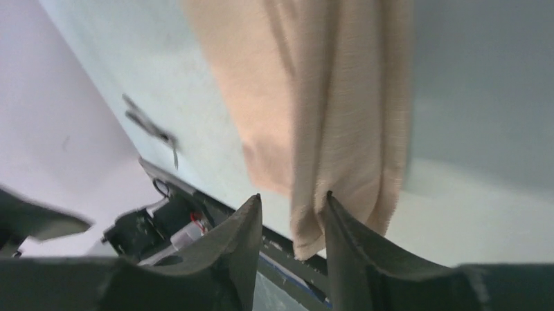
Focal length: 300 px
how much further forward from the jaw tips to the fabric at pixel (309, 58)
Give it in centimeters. About 2.9 centimeters, forward only.
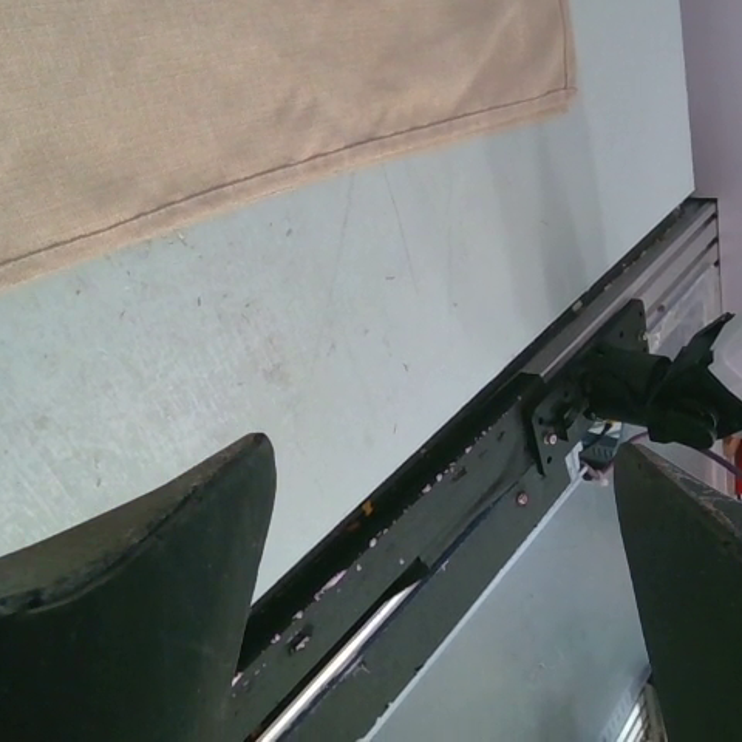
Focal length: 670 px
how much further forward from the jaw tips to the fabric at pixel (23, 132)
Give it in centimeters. About 14.5 centimeters, forward only.
